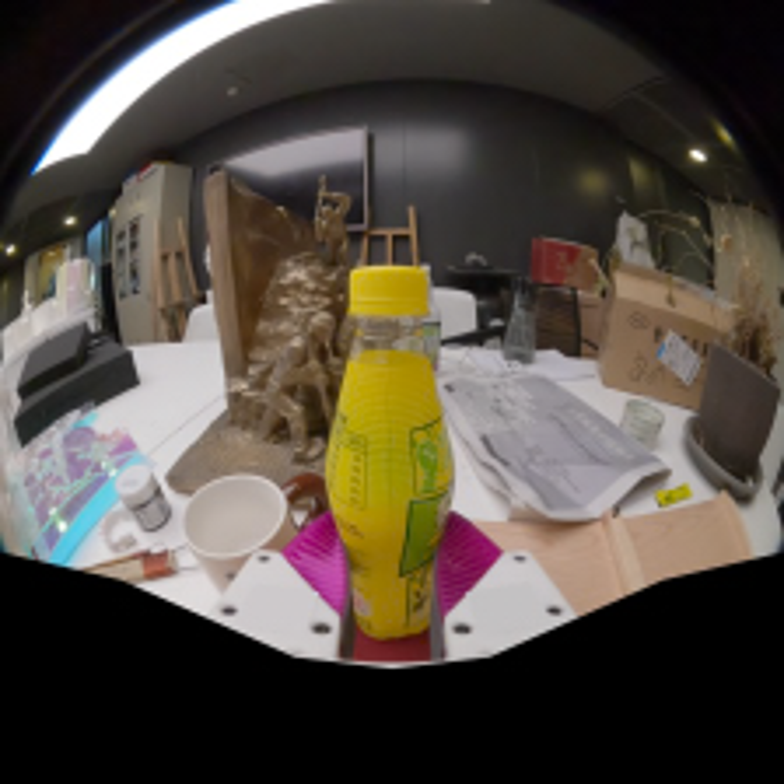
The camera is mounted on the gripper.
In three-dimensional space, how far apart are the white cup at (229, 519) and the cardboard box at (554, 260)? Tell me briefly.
The distance is about 2002 millimetres.

